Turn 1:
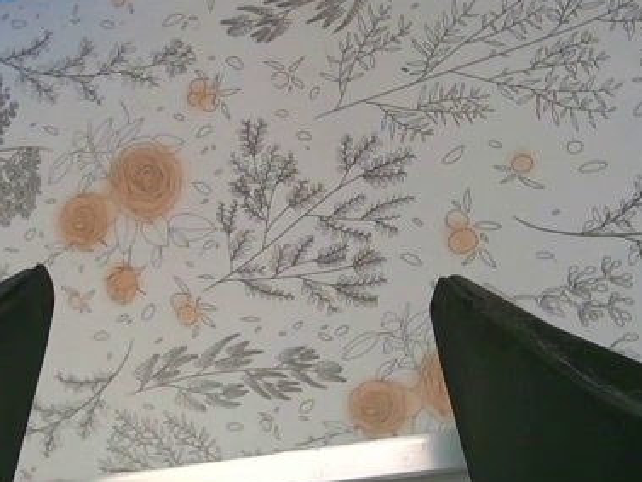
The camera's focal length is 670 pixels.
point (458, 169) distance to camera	30.8 centimeters.
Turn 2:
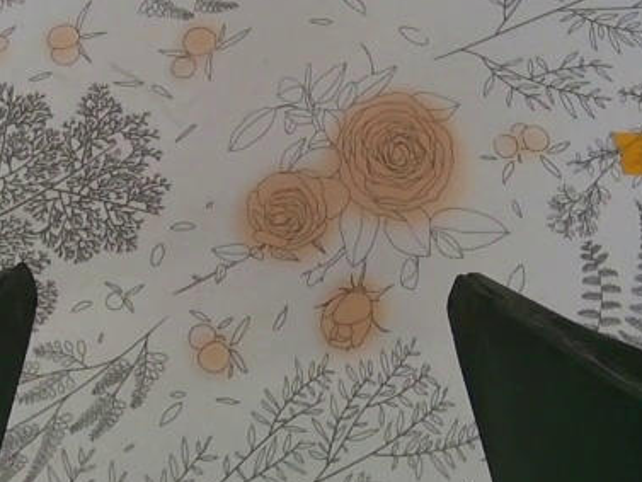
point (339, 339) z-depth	21.8 centimeters.
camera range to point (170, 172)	21.8 centimeters.
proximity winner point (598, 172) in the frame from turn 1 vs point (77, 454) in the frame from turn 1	Point (598, 172) in the frame from turn 1.
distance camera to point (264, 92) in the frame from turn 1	31.7 centimeters.
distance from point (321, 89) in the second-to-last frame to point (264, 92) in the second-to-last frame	2.7 centimeters.
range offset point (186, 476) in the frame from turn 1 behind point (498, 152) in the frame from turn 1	4.6 centimeters.
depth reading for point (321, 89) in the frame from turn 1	31.3 centimeters.
